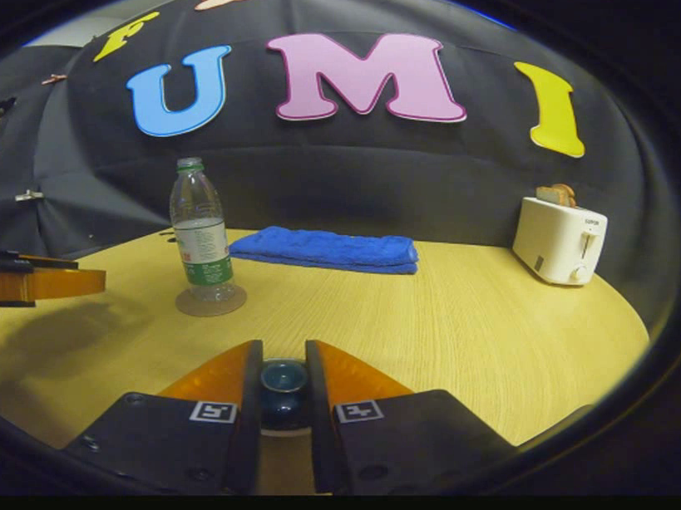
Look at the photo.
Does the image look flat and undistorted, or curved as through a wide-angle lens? It looks curved, as through a wide-angle fisheye lens with dark edges.
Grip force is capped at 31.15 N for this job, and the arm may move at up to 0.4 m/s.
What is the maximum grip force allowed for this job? The maximum grip force allowed is 31.15 N.
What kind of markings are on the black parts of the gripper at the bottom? They have square black-and-white tags on them.
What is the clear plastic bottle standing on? It is standing on a round, flat disc on the table.
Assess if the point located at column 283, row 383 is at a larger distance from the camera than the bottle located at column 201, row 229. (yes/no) No
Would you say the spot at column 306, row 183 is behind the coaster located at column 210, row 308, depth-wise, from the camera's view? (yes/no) Yes
